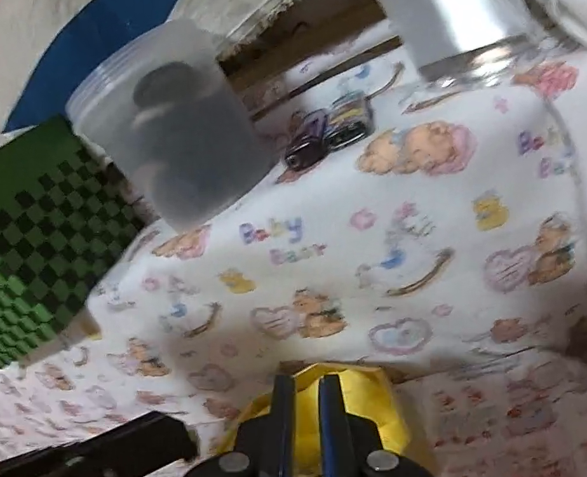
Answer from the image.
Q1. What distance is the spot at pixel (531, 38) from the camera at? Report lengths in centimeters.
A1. Approx. 14.6 centimeters.

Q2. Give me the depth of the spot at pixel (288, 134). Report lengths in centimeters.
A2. Approx. 26.3 centimeters.

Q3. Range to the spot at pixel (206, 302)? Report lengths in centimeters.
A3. Approx. 22.1 centimeters.

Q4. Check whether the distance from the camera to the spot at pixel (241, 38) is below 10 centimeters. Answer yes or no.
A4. No.

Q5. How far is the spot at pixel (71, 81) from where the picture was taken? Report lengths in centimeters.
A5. Approx. 25.9 centimeters.

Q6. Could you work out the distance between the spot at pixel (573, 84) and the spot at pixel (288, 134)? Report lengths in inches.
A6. Approx. 7.3 inches.

